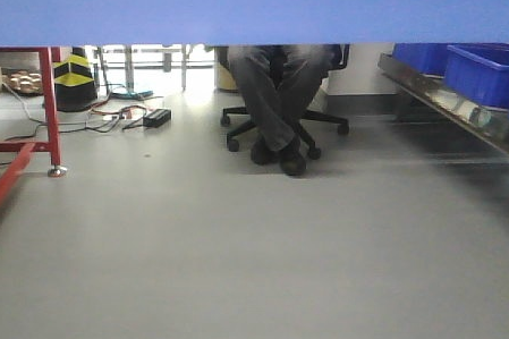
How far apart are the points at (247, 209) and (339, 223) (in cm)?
32.7
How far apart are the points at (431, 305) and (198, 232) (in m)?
0.761
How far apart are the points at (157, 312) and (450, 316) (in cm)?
78.7
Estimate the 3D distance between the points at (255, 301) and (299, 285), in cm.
17.4
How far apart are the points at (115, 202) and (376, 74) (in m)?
1.628
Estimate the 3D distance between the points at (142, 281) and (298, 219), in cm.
65.3
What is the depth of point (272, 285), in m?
1.636
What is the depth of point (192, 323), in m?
1.498
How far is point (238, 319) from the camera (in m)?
1.505
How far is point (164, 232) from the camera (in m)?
1.984
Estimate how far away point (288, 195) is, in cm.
222.4
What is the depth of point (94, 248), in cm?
185.4
